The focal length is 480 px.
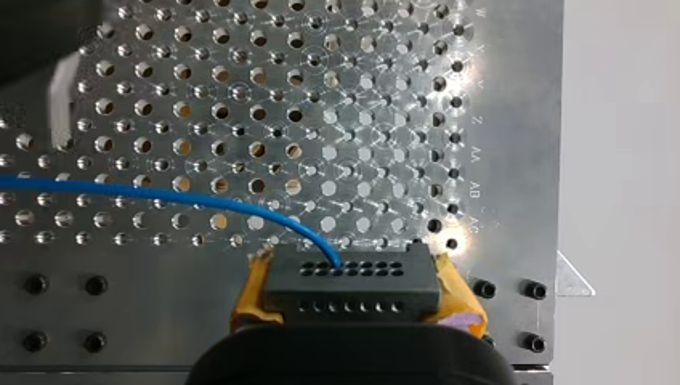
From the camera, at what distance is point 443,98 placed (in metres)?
0.27

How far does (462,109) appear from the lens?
273 mm

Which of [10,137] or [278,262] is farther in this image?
[10,137]

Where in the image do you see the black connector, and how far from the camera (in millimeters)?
(353,279), 109 millimeters

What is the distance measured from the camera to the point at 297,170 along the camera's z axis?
266mm

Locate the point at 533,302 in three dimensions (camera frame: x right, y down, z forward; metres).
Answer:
(0.110, 0.055, 0.278)

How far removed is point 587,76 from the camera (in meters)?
0.29

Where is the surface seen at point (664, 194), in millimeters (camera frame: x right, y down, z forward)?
(200, -7, 301)

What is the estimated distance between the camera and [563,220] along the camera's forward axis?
11.64 inches

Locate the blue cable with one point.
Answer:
[159,194]

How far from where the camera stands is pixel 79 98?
25.6cm

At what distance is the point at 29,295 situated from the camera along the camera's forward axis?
0.838 feet

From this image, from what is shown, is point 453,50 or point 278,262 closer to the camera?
point 278,262

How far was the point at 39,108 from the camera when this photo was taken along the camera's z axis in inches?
10.03

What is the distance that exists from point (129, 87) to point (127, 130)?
0.078ft

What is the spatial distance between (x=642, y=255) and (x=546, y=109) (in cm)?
11.3

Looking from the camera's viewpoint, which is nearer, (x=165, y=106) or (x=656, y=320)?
(x=165, y=106)

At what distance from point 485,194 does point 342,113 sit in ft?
0.31

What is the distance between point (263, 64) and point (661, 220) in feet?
0.85
